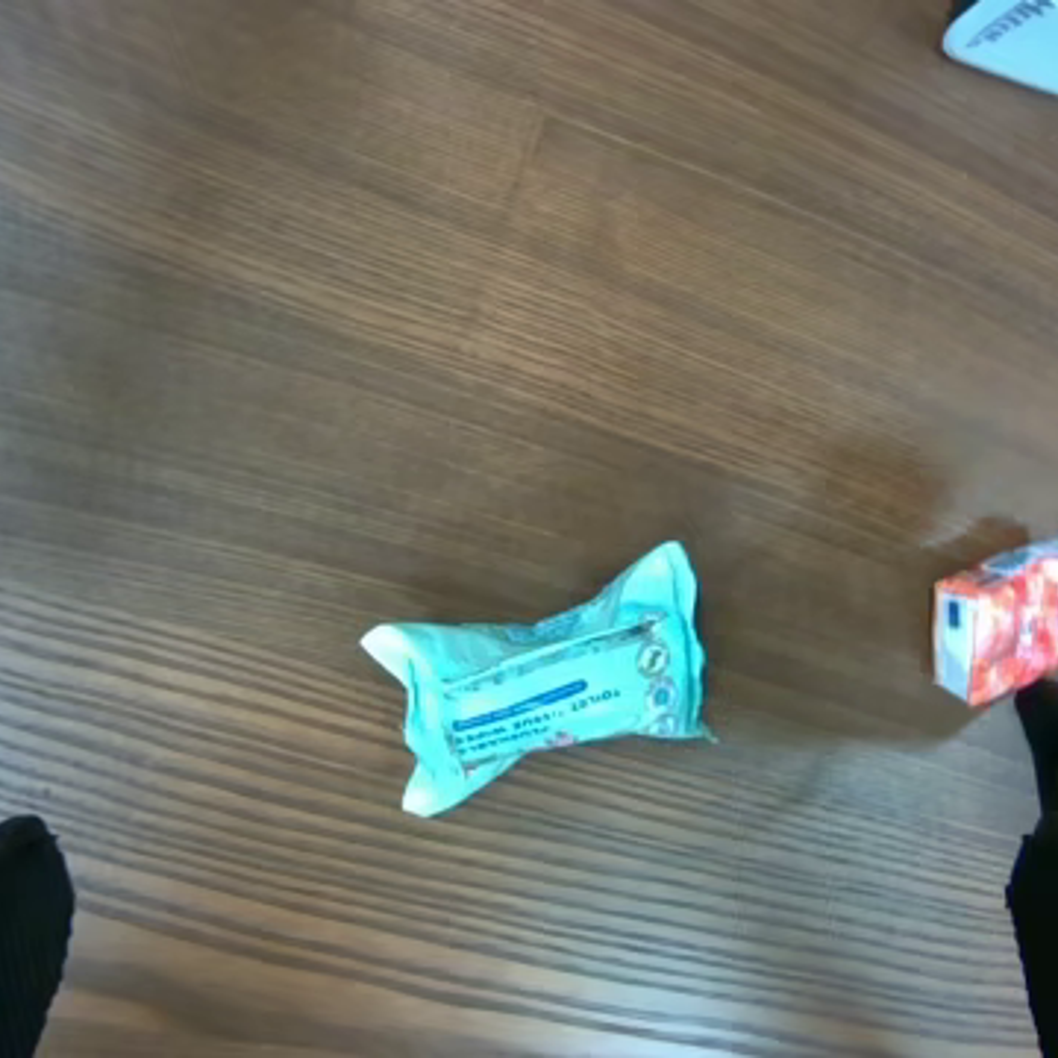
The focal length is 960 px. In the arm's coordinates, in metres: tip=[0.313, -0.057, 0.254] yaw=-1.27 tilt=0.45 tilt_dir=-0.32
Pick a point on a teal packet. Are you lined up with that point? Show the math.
Teal packet: pixel (580, 677)
Going straight down, the gripper lands at: (349, 553)
Error right in the picture ≈ 0.076 m
Error up in the picture ≈ -0.040 m
Picture right, in the arm's axes = (cos(yaw), sin(yaw)) = (cos(-1.27), sin(-1.27)) = (0.296, -0.955)
Picture up, in the arm's axes = (-sin(yaw), cos(yaw)) = (0.955, 0.296)
Move = error right × picture right + error up × picture up = 0.076 × (0.296, -0.955) + (-0.040) × (0.955, 0.296) = (-0.016, -0.084) m
Target = tip + move = (0.313, -0.057) + (-0.016, -0.084) = (0.297, -0.141) m
Length of the move = √((-0.016)² + (-0.084)²) = 0.086 m
Lined up (within 0.02 m)? 0.086 ≥ 0.02, so no
